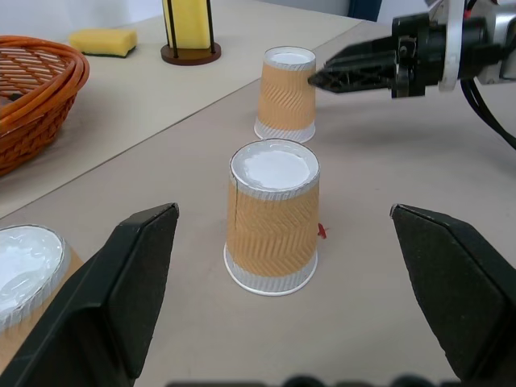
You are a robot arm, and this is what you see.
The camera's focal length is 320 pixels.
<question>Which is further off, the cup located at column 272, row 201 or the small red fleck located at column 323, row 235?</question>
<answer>the small red fleck</answer>
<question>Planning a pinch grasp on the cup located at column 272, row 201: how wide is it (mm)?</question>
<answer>approximately 55 mm</answer>
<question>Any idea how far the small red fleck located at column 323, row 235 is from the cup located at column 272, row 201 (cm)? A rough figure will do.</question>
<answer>approximately 10 cm</answer>
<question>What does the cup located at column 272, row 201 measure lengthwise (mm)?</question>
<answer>approximately 103 mm</answer>
